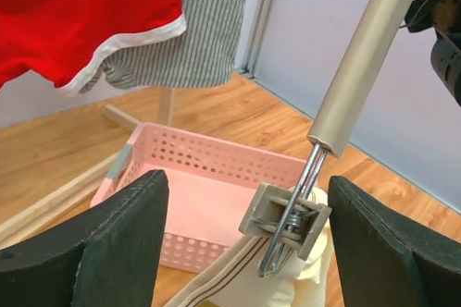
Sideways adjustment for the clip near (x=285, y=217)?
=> Looks like 0.015 m right.
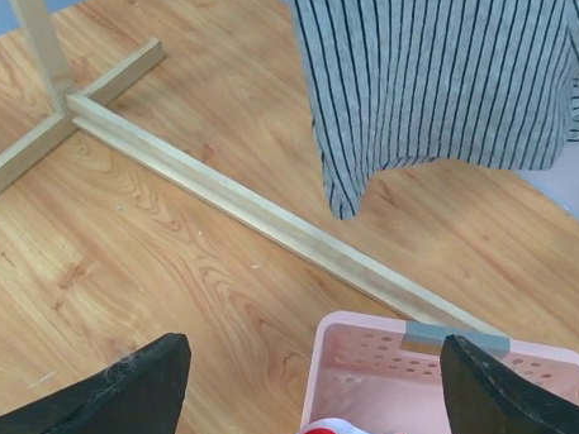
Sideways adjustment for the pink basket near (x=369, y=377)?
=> Looks like 0.034 m right.
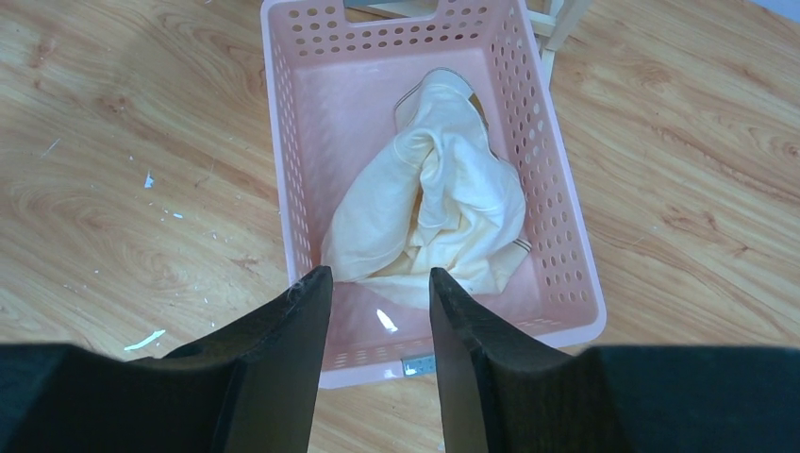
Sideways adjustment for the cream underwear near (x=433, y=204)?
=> Looks like 0.029 m right.
